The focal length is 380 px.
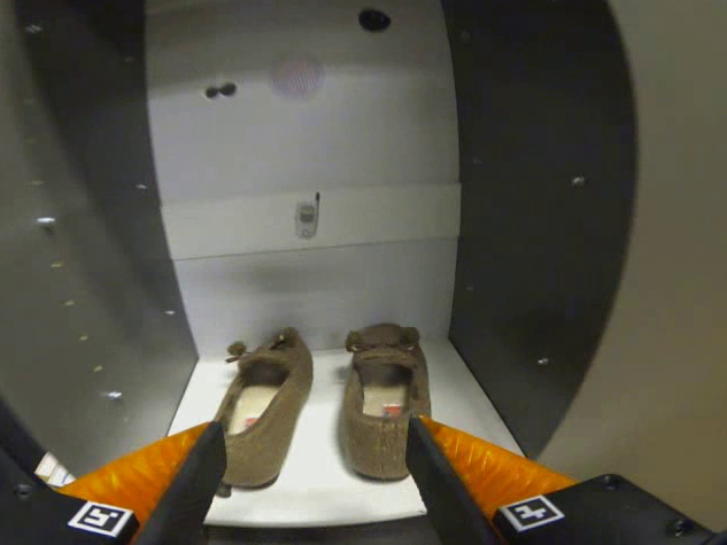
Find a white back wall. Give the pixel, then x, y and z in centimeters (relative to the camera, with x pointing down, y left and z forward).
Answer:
(308, 114), at (-19.0, 5.3, 35.8)

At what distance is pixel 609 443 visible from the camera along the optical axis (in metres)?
0.171

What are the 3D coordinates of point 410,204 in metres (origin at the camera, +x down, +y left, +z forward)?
(-0.086, -0.053, 0.410)

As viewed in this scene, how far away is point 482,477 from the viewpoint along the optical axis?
96mm

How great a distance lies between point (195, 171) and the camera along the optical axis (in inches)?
14.33

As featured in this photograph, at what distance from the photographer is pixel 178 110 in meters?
0.334

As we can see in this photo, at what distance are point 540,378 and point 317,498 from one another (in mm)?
214

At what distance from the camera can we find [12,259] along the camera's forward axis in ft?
0.475

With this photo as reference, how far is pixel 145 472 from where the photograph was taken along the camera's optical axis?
90 mm

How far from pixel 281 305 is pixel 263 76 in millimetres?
305

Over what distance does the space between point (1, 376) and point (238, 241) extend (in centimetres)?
30.3

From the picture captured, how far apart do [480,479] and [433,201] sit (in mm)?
358

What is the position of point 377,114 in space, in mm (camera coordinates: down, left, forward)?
(-192, -19, 367)

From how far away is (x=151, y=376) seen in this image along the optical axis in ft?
1.019

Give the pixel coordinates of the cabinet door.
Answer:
[721,228]

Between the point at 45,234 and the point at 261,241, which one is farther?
the point at 261,241

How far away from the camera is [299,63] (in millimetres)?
335

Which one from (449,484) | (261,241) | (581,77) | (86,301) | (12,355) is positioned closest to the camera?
(449,484)

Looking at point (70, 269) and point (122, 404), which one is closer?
point (70, 269)
